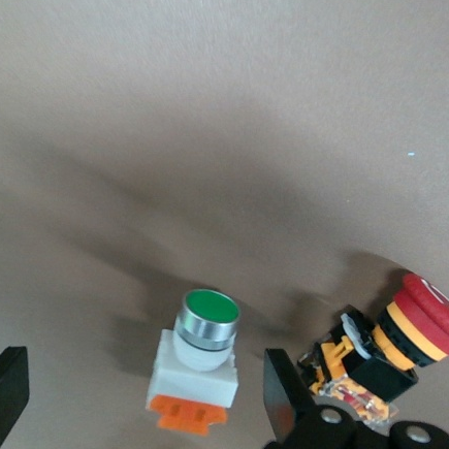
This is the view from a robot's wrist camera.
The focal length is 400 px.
Prompt: Would the green button near x=209, y=305 remain out ahead of the end effector after it moves 0.9 cm forward?
Response: Yes.

Prompt: In the gripper frame, what is the left/right and up/down move toward the orange block near x=191, y=417? In cm, please.
Response: Right: 1.9 cm; down: 4.0 cm.

Prompt: How far to go forward till I'm level with the orange block near x=191, y=417? In cm, please.
Response: Roughly 2.1 cm.

